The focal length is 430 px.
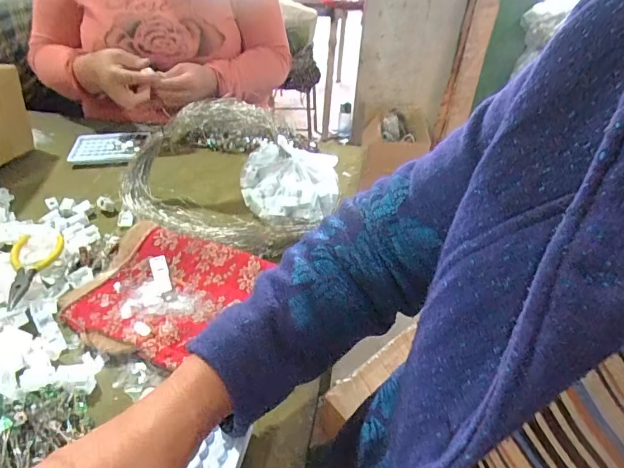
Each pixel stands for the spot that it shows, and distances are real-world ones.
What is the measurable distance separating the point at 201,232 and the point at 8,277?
0.22 m

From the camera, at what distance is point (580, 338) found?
0.16 metres

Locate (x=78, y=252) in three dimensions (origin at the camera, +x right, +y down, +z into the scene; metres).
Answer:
(-0.291, 0.023, 0.526)

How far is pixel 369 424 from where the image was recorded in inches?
16.90

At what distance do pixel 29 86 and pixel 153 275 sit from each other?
40.93 inches

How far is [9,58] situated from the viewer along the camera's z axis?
1.15m

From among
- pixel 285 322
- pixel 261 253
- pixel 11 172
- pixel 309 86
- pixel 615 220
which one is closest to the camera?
pixel 615 220

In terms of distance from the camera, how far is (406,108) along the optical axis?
2.13m

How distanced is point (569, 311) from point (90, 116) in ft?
3.35

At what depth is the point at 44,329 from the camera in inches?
17.37

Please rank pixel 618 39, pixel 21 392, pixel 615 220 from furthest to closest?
pixel 21 392, pixel 618 39, pixel 615 220

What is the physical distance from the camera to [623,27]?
19.2cm

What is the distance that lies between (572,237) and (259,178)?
0.48 meters

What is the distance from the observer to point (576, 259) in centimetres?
15.9

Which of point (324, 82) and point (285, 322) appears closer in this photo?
point (285, 322)

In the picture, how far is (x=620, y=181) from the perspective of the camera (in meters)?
0.15

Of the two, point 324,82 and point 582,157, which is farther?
point 324,82

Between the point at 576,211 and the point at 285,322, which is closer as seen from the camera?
the point at 576,211

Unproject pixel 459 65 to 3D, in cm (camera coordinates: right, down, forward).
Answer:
(62.5, -71.6, 183.3)

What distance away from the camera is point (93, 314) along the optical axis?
0.44 metres

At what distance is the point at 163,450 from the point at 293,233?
0.34 m

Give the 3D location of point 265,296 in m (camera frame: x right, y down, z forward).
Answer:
(-0.033, 0.044, 0.298)

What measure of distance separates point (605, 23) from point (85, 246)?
56.0 centimetres
